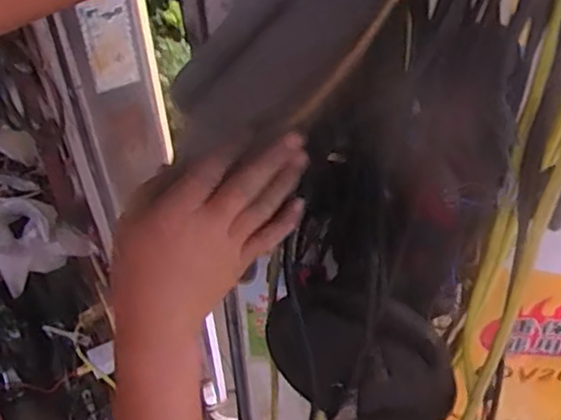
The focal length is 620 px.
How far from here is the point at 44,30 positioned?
69.7cm

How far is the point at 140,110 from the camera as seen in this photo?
69.0 centimetres

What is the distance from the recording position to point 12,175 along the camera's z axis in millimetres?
1013

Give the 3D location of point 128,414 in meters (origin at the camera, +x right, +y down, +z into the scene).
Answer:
(-0.095, 0.128, 0.383)

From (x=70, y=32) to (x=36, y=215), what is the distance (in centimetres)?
47.4

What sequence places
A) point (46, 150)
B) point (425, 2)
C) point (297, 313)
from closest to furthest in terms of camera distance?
point (425, 2) → point (297, 313) → point (46, 150)

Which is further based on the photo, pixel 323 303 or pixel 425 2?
pixel 323 303

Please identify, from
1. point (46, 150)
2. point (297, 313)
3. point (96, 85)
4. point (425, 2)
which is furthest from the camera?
point (46, 150)

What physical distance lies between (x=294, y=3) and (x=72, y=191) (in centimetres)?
75.5

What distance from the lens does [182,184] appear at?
39.7 centimetres

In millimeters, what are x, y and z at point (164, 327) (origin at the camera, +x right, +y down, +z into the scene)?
(-74, 75, 392)

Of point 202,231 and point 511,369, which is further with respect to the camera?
point 511,369

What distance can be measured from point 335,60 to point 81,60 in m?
0.364

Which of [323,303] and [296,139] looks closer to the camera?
[296,139]

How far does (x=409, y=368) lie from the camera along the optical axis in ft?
1.598

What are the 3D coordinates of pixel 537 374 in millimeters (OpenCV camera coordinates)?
(287, 184, 689)

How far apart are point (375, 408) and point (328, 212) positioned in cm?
17.8

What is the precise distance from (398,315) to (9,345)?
3.525ft

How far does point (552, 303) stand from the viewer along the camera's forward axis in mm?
610

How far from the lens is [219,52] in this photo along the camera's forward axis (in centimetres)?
39.0

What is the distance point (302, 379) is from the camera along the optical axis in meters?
0.528

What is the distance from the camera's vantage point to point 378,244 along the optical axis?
431 mm

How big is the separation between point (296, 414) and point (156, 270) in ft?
1.610
